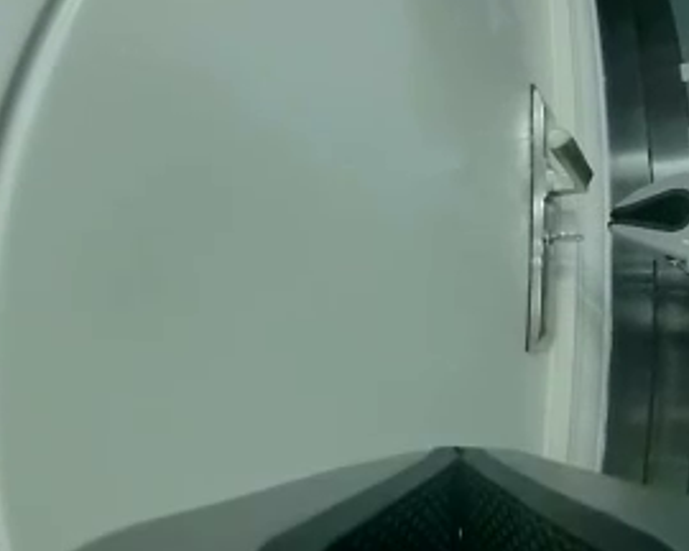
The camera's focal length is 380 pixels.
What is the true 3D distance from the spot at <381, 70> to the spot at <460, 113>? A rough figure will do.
About 10cm.
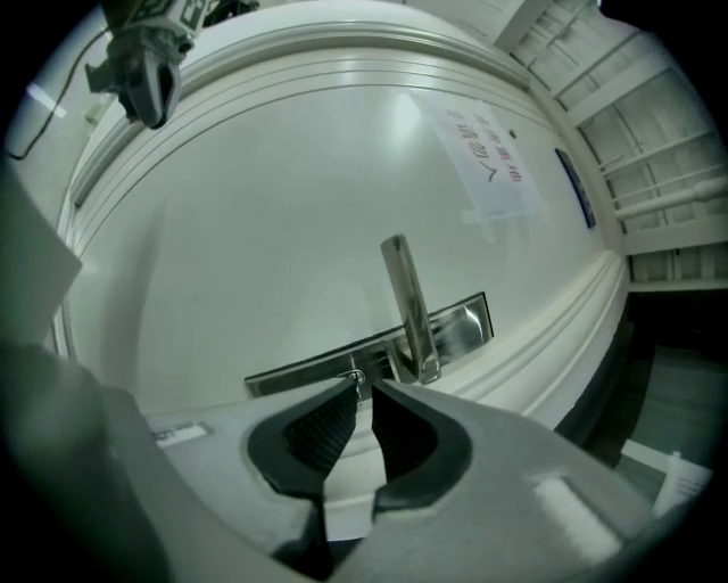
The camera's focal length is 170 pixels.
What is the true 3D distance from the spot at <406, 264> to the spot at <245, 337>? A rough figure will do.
About 20cm.
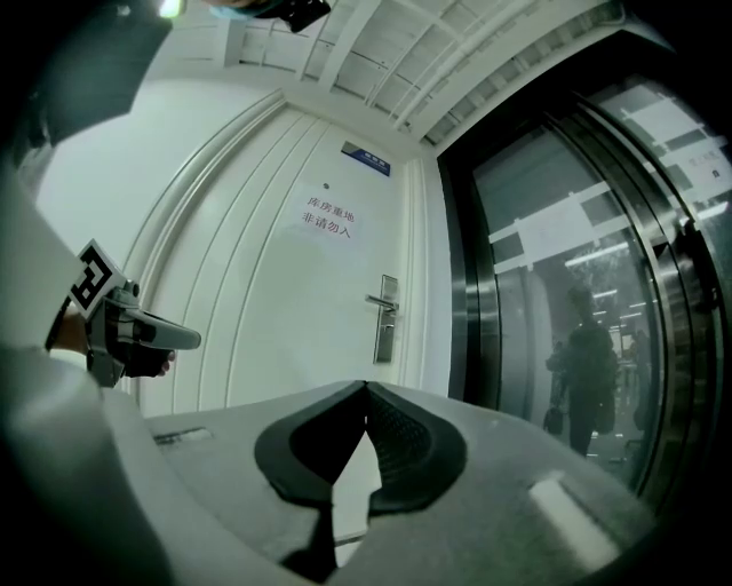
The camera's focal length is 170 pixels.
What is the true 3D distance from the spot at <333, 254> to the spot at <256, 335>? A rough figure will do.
About 35cm.
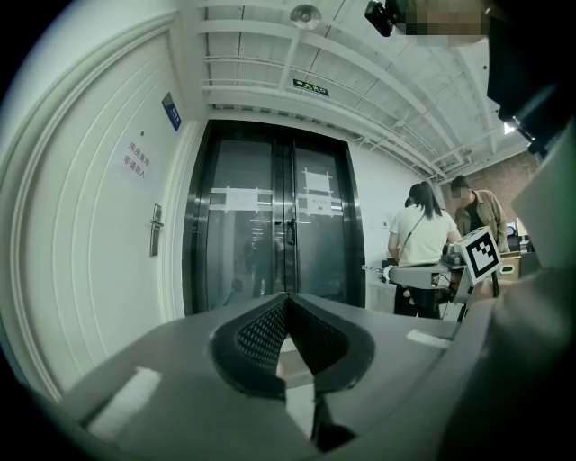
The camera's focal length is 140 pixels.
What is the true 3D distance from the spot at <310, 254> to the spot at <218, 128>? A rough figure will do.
About 181cm.
